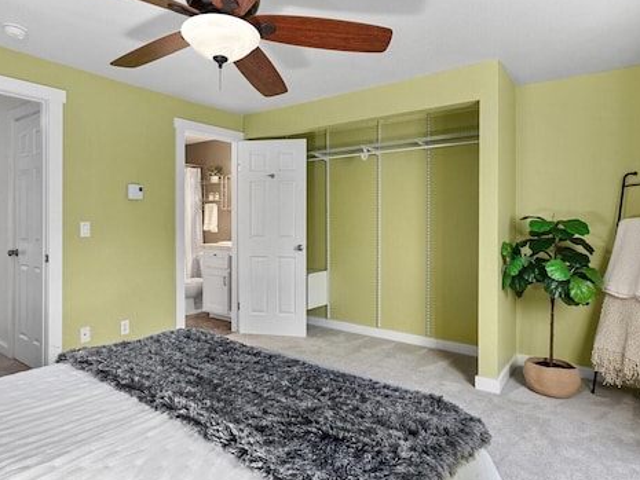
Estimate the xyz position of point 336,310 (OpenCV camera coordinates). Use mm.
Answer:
(182, 802, 4903)

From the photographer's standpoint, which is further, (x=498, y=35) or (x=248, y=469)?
(x=498, y=35)

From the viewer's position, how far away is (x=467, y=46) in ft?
9.24

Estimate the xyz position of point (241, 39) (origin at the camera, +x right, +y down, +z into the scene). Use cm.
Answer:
(-31, -78, 163)

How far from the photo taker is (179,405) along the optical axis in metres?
1.39

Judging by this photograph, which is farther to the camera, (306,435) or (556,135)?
(556,135)

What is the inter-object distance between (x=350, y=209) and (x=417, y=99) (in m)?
1.61

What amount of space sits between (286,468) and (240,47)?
1.48 m

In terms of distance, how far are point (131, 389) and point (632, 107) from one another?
3.78 meters

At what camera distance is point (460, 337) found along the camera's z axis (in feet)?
13.3

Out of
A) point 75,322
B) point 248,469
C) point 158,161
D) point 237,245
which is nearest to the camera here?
point 248,469

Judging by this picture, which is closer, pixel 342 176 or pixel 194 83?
pixel 194 83

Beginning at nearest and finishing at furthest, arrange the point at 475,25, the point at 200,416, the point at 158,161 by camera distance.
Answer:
the point at 200,416
the point at 475,25
the point at 158,161

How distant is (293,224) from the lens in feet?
14.8

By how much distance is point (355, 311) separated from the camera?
4750 mm

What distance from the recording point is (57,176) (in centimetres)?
307

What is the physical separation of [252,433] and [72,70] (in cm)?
316

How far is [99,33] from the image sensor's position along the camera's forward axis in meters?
2.58

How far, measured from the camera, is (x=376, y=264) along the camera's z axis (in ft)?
15.0

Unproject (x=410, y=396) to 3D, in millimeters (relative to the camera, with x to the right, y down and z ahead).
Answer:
(316, 549, 1516)

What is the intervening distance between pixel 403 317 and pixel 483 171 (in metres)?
1.83

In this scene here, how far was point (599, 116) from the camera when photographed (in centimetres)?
335

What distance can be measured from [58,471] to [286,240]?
11.6ft
